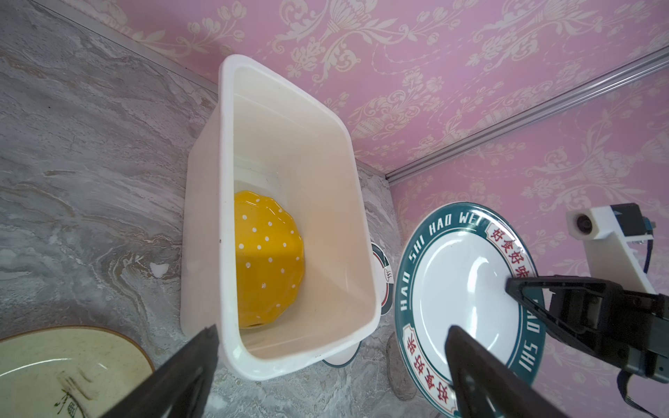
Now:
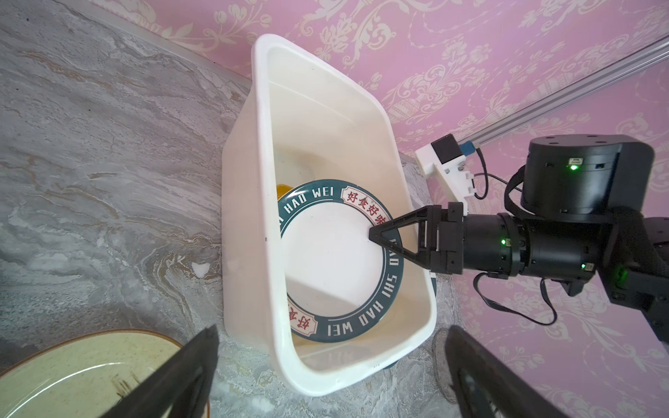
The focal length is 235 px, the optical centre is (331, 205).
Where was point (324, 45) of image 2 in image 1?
[295, 63]
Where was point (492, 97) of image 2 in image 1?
[447, 122]
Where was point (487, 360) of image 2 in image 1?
on the gripper
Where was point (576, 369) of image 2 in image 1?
hidden
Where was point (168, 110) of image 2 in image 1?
[134, 112]
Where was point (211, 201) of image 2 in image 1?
[174, 203]
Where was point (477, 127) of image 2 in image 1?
[436, 147]
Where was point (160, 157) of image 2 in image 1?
[123, 158]
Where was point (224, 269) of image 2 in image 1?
[184, 270]
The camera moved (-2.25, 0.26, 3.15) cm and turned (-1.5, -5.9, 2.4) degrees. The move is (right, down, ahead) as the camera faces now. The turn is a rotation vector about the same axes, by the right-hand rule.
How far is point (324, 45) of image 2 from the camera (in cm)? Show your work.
Same point in image 1: (295, 63)
Lens distortion: small, but non-square pixels can throw off triangulation
Depth ≈ 43.3 cm
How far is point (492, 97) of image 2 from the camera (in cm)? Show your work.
Same point in image 1: (447, 122)
Lens distortion: small, but non-square pixels can throw off triangulation
Depth ≈ 62.9 cm
